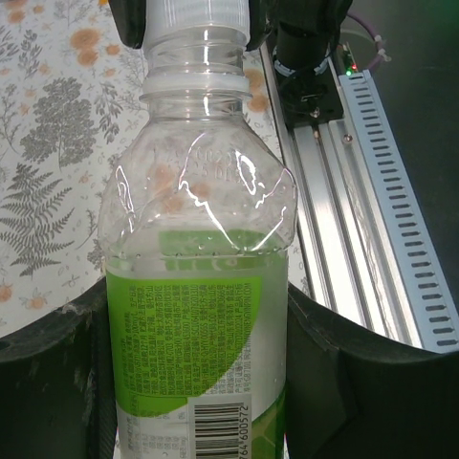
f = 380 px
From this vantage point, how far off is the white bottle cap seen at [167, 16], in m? 0.097 m
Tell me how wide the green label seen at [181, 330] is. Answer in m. 0.035 m
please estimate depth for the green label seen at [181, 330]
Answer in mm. 93 mm
